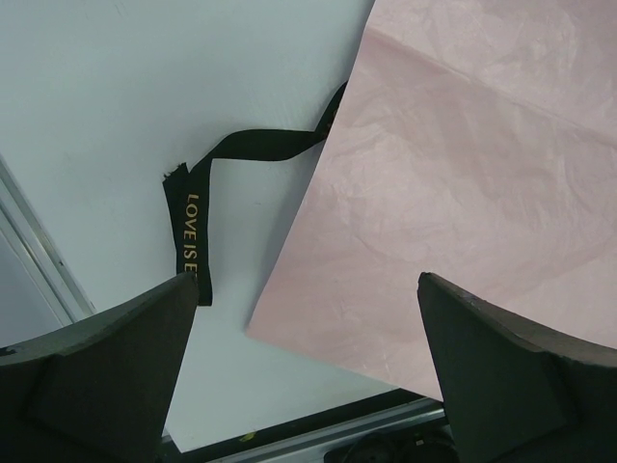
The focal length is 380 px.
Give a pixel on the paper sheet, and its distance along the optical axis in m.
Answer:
(463, 194), 0.304 m

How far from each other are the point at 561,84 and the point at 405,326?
8.98 inches

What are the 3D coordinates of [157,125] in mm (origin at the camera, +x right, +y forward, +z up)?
(-115, 284, 84)

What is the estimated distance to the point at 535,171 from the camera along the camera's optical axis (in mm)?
300

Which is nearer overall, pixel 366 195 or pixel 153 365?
pixel 153 365

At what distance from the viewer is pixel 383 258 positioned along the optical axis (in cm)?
32.0

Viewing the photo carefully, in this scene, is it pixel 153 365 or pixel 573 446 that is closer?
pixel 573 446

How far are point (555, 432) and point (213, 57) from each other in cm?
28.3

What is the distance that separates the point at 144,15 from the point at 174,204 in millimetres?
134

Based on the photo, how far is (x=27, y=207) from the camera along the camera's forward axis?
304 millimetres

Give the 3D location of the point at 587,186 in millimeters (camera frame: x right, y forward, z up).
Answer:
(226, 304, 41)

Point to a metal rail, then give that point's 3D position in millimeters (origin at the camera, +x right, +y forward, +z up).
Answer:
(366, 421), at (57, 380, -185)

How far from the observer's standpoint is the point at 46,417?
6.5 centimetres

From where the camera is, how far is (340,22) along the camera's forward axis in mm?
262

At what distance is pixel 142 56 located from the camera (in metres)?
0.268

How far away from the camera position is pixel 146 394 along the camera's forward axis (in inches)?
4.07

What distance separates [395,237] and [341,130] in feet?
0.321

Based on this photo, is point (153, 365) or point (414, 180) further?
point (414, 180)

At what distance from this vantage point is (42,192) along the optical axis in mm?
300
